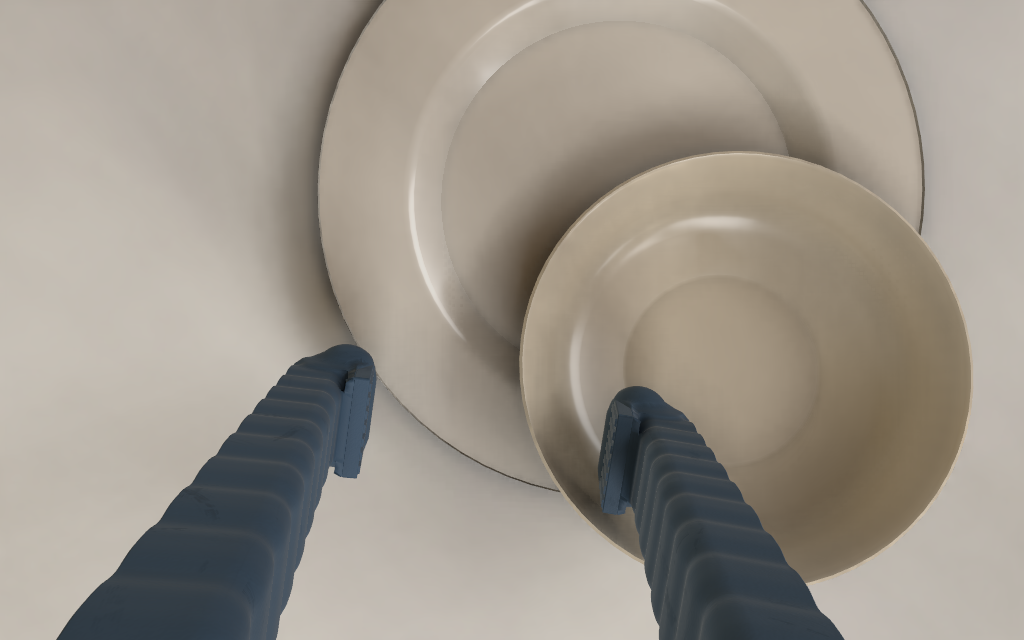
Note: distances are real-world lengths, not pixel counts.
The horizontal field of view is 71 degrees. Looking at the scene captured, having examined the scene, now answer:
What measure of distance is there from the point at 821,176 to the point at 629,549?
174mm

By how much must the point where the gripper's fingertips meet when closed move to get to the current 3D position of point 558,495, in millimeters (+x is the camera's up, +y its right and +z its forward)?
(-45, 33, 66)

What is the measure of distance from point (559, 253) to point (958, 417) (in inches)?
6.74

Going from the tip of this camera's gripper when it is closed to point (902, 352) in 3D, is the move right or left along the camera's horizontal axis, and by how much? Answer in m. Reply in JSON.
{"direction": "right", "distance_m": 0.180}

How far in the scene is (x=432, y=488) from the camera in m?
0.364

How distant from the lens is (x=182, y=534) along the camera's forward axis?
4.74 inches

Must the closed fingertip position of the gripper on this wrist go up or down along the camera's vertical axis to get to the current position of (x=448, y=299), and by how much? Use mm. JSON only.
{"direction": "up", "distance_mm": 53}

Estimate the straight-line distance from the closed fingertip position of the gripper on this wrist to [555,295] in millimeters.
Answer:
65

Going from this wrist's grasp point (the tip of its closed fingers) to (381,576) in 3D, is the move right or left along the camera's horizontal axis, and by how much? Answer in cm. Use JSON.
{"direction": "left", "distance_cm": 5.6}

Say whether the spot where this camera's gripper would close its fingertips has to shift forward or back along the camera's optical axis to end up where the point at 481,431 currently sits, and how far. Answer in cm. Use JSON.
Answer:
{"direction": "forward", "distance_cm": 4.3}

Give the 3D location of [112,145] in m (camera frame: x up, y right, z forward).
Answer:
(0.083, -0.190, 0.344)

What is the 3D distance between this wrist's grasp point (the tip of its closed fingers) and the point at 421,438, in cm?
7.2

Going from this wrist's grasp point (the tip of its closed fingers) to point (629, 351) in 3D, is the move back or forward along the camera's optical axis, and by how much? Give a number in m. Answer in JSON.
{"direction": "forward", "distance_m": 0.044}

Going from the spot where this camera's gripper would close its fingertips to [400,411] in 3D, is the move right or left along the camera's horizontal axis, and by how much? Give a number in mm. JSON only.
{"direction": "left", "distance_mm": 45}

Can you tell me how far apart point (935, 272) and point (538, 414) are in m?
0.171

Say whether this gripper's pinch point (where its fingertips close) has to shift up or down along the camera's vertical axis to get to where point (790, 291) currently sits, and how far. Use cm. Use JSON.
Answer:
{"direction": "up", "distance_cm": 5.7}

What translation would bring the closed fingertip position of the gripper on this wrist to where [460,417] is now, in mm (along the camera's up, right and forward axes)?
(-2, -14, 42)

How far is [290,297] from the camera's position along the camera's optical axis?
0.353m

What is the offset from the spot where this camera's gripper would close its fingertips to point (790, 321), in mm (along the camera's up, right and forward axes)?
(43, 140, 38)

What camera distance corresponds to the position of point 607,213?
12.50 inches
